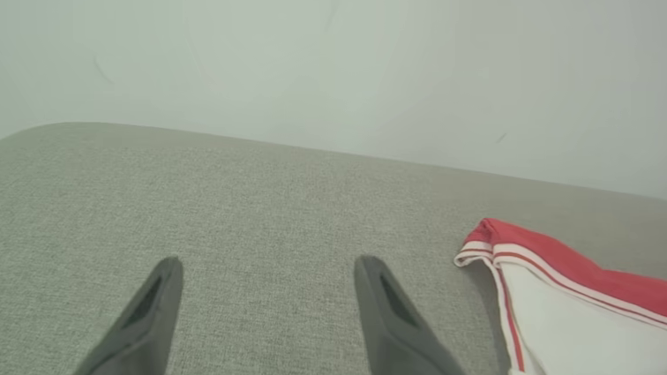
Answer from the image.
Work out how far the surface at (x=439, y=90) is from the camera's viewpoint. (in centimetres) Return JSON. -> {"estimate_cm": 65}
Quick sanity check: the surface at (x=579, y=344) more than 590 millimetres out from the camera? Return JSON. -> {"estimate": false}
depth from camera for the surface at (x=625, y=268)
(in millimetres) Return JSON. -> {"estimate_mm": 340}
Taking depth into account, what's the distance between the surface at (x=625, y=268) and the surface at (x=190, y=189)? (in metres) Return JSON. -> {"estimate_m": 0.34}
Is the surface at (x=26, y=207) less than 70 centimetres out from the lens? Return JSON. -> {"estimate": true}
